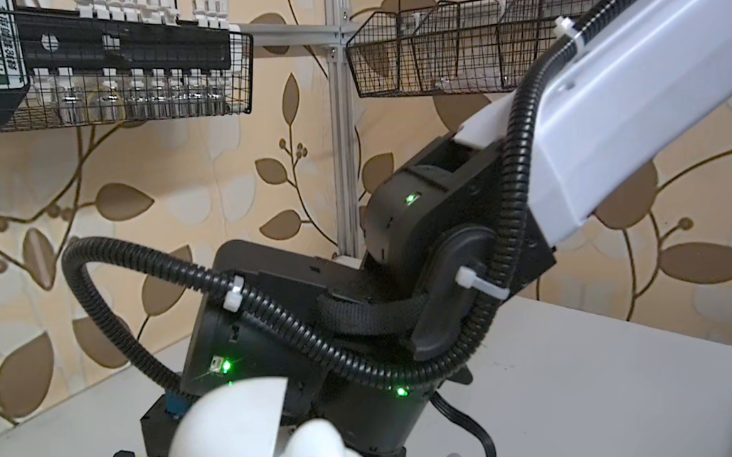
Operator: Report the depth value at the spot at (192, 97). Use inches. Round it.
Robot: 21 inches
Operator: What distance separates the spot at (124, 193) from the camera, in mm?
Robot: 644 millimetres
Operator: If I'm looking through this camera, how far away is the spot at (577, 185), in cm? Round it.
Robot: 21 centimetres
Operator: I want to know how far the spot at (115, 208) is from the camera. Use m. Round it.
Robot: 0.64 metres
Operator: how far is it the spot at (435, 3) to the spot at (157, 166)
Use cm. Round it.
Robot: 50 centimetres
